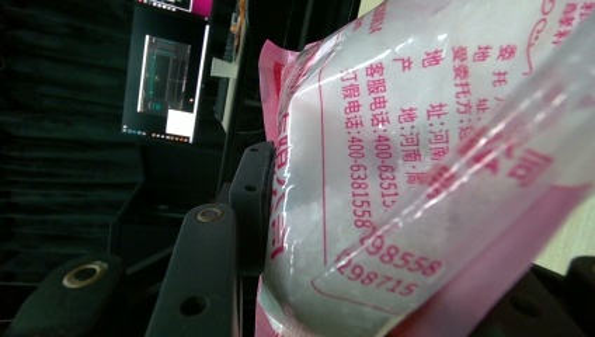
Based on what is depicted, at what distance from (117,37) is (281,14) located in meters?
1.236

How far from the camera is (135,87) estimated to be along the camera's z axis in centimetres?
158.9

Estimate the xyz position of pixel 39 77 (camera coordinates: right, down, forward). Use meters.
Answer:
(-1.510, -0.532, 1.777)

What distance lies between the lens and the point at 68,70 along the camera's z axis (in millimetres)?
1783

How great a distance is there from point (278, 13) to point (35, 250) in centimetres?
216.1

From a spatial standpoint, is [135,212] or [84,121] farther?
[84,121]

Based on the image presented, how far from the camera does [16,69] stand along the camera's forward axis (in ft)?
5.761

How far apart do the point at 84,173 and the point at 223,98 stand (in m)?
1.165

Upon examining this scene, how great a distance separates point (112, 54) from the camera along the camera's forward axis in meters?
1.784

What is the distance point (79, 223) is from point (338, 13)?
6.630ft

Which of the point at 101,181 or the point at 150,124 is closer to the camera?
the point at 150,124

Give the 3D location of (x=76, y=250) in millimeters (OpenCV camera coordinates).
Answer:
(-1457, 548, 1999)

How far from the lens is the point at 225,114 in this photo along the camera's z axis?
4.451 ft

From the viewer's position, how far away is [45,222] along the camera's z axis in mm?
1945

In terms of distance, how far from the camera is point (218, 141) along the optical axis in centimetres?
171.0

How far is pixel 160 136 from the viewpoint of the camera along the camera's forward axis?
166.7 cm

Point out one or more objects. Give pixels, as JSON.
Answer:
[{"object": "bag", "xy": [420, 162]}]
